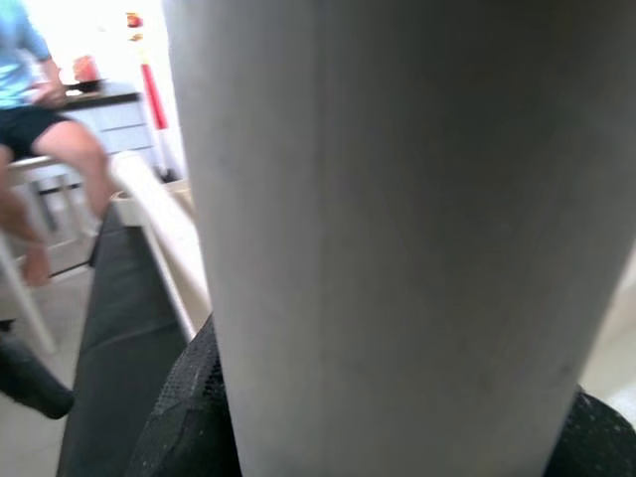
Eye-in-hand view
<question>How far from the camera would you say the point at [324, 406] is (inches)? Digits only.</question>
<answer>2.2</answer>
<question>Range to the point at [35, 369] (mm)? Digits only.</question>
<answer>187</answer>
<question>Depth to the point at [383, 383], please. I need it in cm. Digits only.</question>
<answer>5.2</answer>
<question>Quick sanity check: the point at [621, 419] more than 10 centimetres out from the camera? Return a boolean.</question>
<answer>false</answer>
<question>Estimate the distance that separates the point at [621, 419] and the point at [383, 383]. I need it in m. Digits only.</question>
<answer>0.042</answer>
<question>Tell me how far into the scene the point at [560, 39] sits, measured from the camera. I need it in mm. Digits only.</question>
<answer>36</answer>
